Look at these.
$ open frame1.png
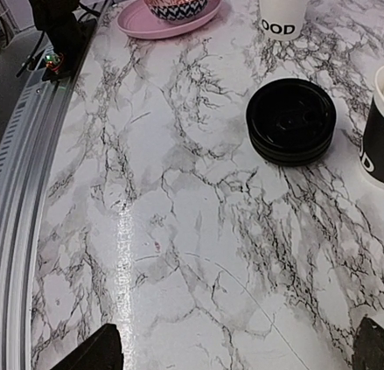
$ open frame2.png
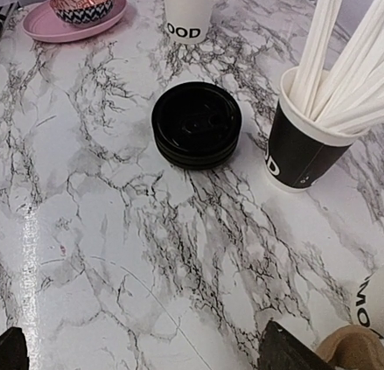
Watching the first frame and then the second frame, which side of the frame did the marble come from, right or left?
Right.
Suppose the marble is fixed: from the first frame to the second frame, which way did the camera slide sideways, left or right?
Right.
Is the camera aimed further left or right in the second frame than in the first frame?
Right.
